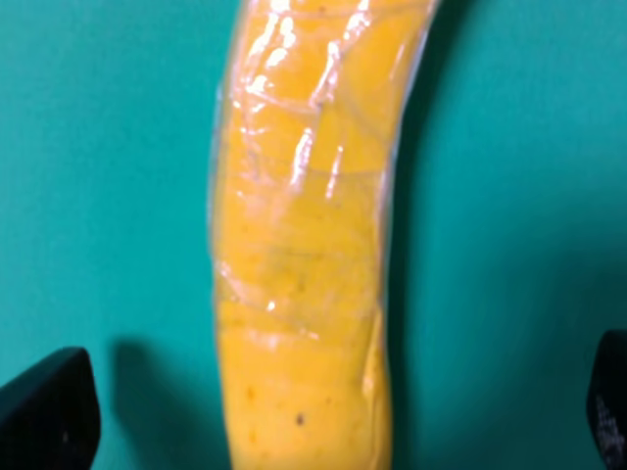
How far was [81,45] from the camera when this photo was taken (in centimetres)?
11.5

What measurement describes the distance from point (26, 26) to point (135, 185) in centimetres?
3.6

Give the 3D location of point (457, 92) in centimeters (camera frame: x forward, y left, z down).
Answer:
(11.1, -2.7, -2.6)

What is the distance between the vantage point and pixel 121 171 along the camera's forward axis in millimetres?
116

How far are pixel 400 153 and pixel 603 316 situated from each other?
0.049 metres

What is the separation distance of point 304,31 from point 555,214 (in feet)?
0.189

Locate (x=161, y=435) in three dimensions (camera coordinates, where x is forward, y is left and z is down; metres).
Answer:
(0.119, 0.030, 0.041)

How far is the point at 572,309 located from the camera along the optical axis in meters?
0.114

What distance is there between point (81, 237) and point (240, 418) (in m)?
0.047

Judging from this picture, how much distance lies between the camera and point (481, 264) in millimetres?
114

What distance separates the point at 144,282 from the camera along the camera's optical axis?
0.384 feet

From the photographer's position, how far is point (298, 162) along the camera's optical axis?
0.098m

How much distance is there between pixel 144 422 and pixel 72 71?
70 mm

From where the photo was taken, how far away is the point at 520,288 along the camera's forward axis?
0.373 ft

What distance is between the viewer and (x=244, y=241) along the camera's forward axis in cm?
10.0

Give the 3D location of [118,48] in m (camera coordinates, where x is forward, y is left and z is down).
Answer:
(0.115, 0.037, -0.035)

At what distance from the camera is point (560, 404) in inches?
4.53

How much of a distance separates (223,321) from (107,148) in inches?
1.65
